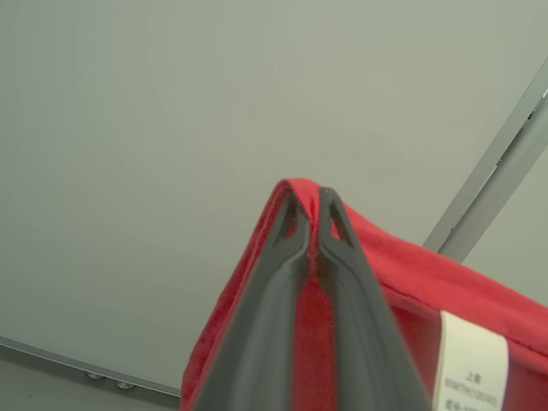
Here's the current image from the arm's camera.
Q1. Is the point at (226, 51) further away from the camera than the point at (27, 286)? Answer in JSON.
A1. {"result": false}

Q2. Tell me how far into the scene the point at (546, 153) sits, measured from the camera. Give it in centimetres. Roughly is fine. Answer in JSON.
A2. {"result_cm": 46}

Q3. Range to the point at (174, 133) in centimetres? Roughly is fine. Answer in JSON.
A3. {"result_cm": 46}

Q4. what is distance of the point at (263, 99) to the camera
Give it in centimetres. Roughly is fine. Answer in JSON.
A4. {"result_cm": 44}

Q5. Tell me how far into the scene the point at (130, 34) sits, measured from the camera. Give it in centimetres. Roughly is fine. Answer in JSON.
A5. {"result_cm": 41}

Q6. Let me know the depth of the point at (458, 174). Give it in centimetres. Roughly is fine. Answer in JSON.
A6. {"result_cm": 48}

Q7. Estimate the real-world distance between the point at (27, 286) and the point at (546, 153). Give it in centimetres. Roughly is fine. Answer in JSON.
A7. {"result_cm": 85}

